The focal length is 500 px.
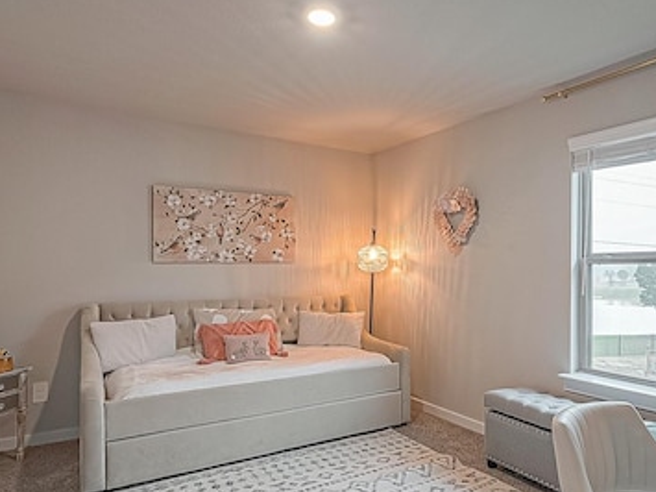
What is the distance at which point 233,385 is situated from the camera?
3.37 metres

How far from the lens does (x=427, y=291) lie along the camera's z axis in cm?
441

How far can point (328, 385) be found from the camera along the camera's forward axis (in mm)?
3653

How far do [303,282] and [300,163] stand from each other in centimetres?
114

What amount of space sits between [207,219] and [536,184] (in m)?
2.72

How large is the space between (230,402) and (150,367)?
0.71 metres

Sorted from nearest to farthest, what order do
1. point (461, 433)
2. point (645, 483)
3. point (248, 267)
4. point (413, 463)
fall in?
point (645, 483), point (413, 463), point (461, 433), point (248, 267)

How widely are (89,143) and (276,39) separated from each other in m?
2.08

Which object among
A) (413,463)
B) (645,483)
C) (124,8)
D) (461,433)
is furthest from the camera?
(461,433)

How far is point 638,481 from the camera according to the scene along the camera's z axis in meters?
1.55

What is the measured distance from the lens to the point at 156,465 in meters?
3.09

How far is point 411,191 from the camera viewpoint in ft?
15.3

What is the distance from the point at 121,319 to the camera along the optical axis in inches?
161

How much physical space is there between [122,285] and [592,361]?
140 inches

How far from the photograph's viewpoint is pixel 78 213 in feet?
13.4

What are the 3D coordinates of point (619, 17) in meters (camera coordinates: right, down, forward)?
(1.42, -1.10, 2.33)

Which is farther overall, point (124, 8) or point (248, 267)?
point (248, 267)

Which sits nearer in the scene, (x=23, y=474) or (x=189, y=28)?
(x=189, y=28)

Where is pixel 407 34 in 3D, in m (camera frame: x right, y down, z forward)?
(0.43, -1.10, 2.63)

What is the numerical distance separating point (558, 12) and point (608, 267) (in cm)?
159

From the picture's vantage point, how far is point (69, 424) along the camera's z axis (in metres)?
3.96

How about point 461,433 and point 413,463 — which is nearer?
point 413,463

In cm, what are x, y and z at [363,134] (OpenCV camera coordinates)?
(34, -99, 453)
